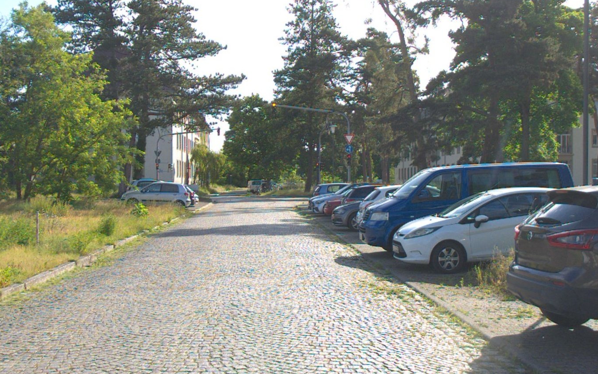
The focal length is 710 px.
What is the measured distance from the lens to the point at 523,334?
7783mm

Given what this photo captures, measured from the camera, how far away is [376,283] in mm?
11714

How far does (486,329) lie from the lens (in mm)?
8042

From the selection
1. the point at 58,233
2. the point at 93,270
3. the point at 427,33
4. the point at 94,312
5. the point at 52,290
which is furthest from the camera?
the point at 427,33

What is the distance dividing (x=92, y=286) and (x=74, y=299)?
1.29m

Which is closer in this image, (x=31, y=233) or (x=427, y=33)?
(x=31, y=233)

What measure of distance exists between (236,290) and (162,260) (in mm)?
4814

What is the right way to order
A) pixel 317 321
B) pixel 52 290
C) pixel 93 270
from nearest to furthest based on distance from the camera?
pixel 317 321 < pixel 52 290 < pixel 93 270

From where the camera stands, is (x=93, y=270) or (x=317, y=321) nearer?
(x=317, y=321)

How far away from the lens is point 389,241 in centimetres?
1554

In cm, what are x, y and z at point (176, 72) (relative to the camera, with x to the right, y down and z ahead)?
(-1021, -907, 5917)

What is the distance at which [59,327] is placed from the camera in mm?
7671

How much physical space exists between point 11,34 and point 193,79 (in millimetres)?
26916

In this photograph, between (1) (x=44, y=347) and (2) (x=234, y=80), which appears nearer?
(1) (x=44, y=347)

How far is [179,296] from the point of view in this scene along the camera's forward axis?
383 inches

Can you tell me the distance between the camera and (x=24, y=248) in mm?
14418

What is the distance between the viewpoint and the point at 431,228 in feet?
43.6

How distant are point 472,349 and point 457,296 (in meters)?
3.34

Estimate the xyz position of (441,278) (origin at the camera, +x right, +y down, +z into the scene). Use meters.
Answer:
(2.45, 1.50, 12.34)

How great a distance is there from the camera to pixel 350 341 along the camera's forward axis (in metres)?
6.84

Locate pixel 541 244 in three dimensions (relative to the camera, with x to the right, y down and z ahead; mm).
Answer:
(2529, 566, 7519)

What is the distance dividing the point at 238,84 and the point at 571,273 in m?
54.4

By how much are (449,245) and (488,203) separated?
3.61ft
